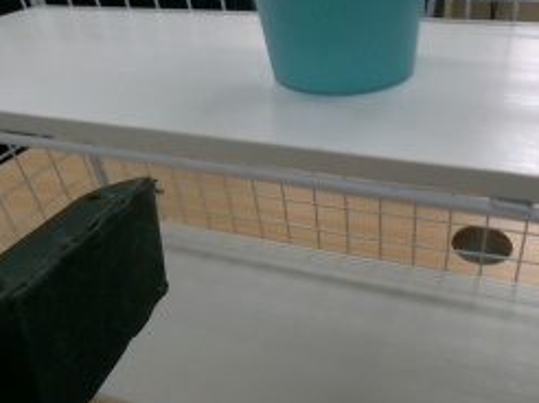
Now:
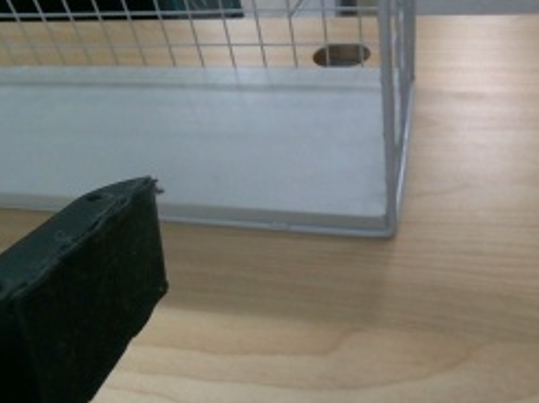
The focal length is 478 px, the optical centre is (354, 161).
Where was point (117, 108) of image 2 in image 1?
[268, 300]
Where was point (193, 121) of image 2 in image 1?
[350, 336]
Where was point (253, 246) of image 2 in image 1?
out of view
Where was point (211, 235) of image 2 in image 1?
out of view
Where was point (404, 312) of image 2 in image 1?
out of view
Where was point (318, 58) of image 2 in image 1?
[458, 243]
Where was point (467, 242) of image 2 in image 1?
out of view
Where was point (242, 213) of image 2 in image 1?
out of view
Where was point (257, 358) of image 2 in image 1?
out of view
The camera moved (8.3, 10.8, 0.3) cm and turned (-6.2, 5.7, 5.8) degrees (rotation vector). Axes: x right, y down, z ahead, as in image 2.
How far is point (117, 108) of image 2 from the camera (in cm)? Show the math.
Match in image 1: (268, 300)
Lens distortion: small
Corrected for the turn = (268, 300) rotated by (6.2, -5.7, -5.8) degrees = (233, 258)
Disparity in y = 258 - 108 = 150 px
Pixels from centre = 258 - 161 = 97 px
Depth = (focal length · move down - pixels from centre · move ahead) / disparity = (478 · 10.8 - 97 · 0.3) / 150 = (5162.4 - 29.1) / 150 = 5133.3 / 150 = 34.2 cm
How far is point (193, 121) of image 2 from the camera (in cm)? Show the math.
Match in image 1: (350, 336)
Lens distortion: small
Corrected for the turn = (350, 336) rotated by (6.2, -5.7, -5.8) degrees = (318, 282)
Disparity in y = 282 - 121 = 161 px
Pixels from centre = 282 - 161 = 121 px
Depth = (focal length · move down - pixels from centre · move ahead) / disparity = (478 · 10.8 - 121 · 0.3) / 161 = (5162.4 - 36.3) / 161 = 5126.1 / 161 = 31.8 cm
